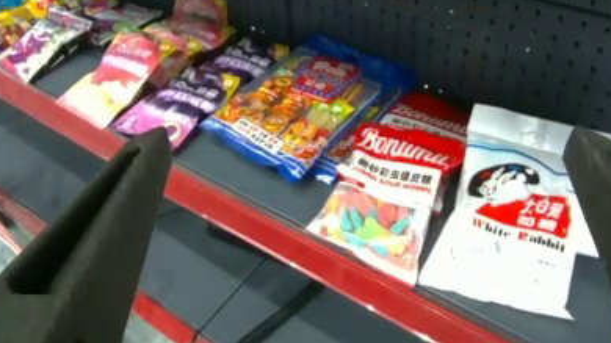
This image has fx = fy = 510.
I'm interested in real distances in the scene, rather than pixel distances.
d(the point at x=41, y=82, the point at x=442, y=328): 67.8 centimetres.
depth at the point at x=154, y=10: 96.5 centimetres.
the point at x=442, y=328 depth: 49.1 centimetres.
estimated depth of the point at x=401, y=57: 71.3 centimetres.
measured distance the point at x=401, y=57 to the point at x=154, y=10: 50.5 centimetres.
